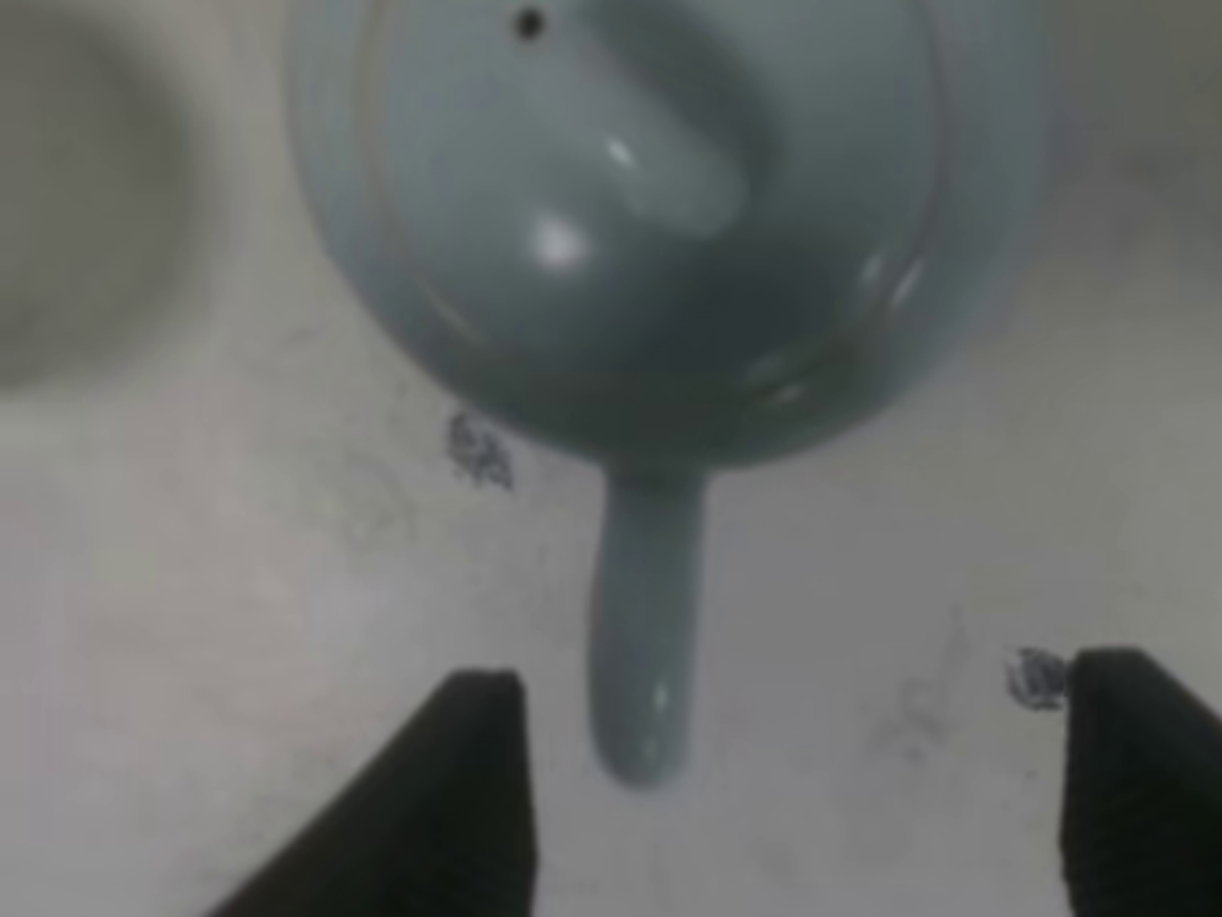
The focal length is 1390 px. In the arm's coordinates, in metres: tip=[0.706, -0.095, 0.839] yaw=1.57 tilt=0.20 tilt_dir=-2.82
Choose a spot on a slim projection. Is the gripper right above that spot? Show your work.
Slim projection: pixel (643, 622)
Spot straight below the gripper: (774, 473)
Gap right in the picture ≈ -0.018 m
Gap up in the picture ≈ -0.023 m
Picture right, in the arm's axes = (cos(yaw), sin(yaw)) = (cos(1.57), sin(1.57)) = (0.001, 1.000)
Picture up, in the arm's axes = (-sin(yaw), cos(yaw)) = (-1.000, 0.001)
Move = gap right × picture right + gap up × picture up = -0.018 × (0.001, 1.000) + (-0.023) × (-1.000, 0.001) = (0.023, -0.018) m
Goal = tip + move = (0.706, -0.095) + (0.023, -0.018) = (0.729, -0.113) m
Length of the move = √(0.023² + (-0.018)²) = 0.029 m
Lined up (within 0.02 m)? 0.029 ≥ 0.02, so no
